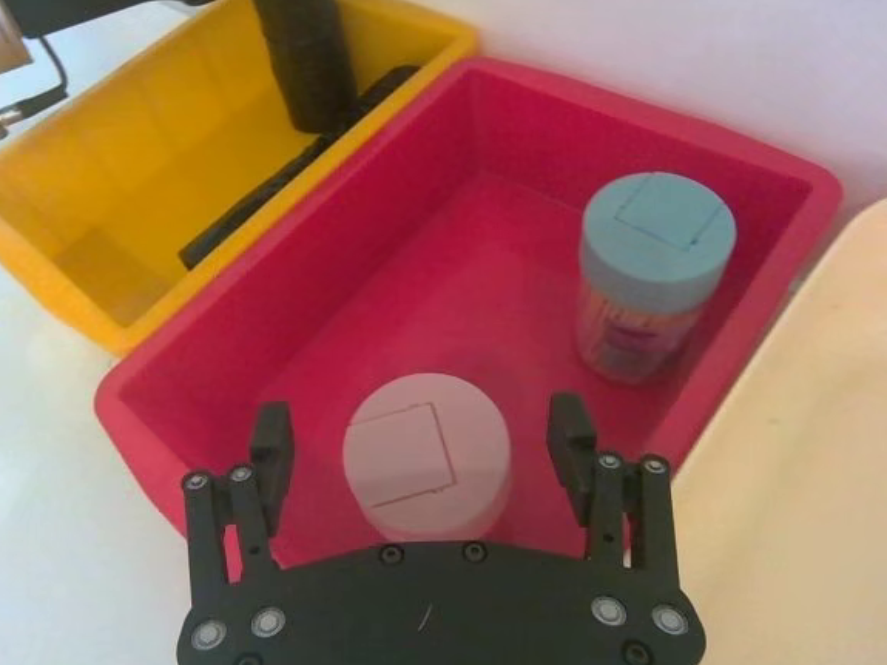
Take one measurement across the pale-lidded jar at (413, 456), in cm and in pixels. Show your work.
Real span ≈ 4.9 cm
Edges: (343, 456), (509, 456)
Span in pixels = 509 - 343 = 166 px
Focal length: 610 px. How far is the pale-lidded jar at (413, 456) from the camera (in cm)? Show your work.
Distance = focal length × real span / span in pixels = 610 × 4.9 / 166 = 18.0 cm
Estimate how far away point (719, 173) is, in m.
0.251
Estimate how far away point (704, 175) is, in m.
0.256
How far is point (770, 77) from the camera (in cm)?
24.1
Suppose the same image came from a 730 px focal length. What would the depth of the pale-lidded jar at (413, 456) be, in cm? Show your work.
Distance = focal length × real span / span in pixels = 730 × 4.9 / 166 = 21.5 cm
